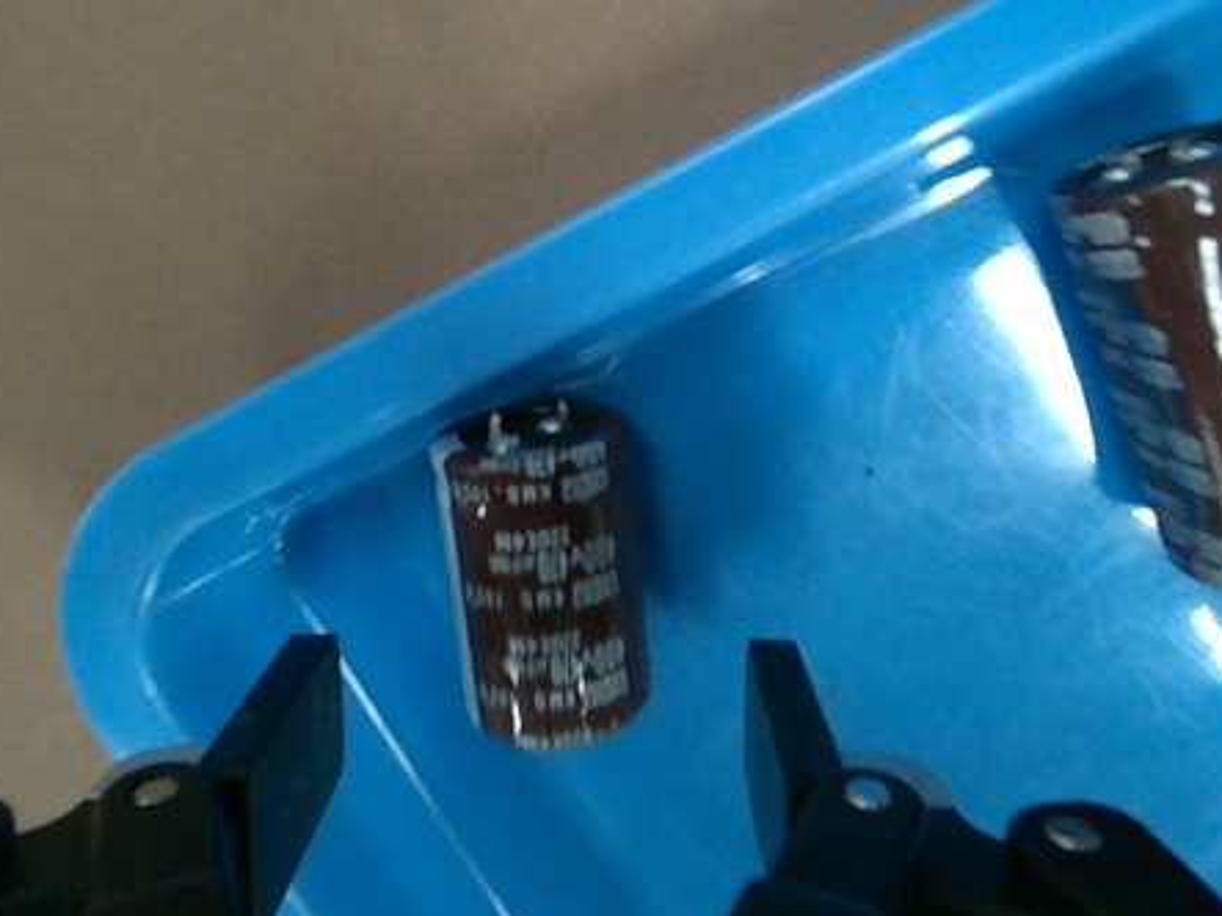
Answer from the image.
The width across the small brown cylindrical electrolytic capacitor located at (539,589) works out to 1.0 in.
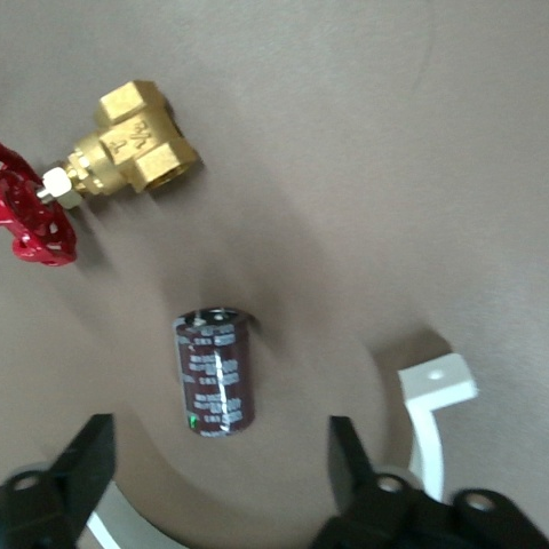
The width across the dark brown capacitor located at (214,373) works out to 1.1 in.
